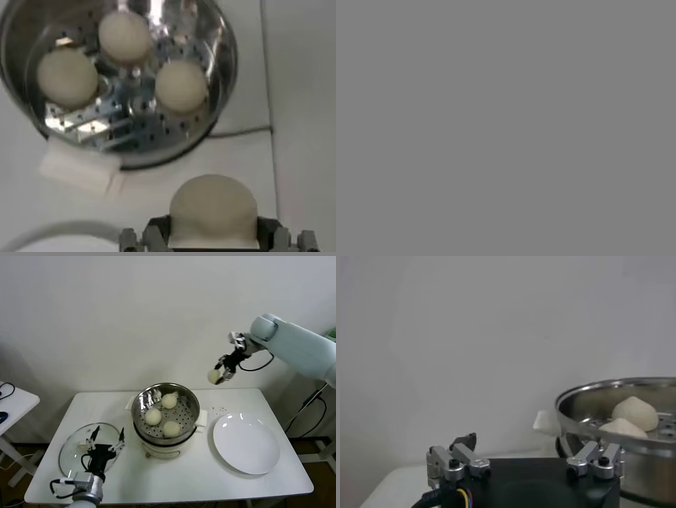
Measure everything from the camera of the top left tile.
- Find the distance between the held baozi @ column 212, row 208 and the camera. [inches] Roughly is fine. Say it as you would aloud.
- nine inches
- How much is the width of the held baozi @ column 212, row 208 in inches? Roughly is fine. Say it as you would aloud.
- three inches
